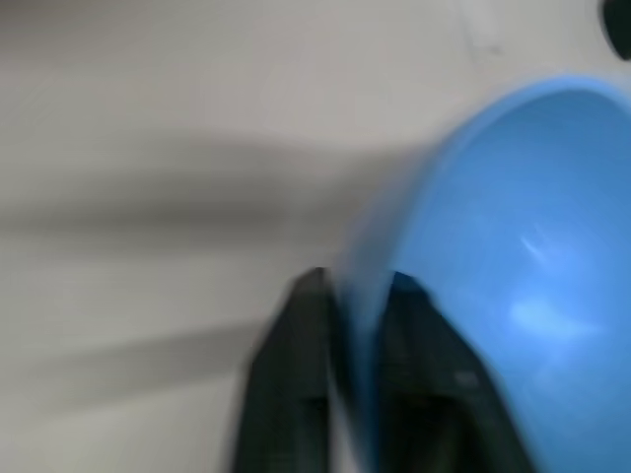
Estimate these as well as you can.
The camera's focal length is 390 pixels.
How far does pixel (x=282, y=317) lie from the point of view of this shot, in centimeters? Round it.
7 cm.
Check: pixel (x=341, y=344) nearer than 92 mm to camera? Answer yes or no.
Yes.
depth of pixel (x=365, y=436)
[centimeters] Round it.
7 cm.
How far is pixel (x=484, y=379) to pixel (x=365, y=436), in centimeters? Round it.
2 cm.
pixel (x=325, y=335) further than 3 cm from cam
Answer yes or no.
Yes.
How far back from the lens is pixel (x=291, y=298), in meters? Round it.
0.07 m.
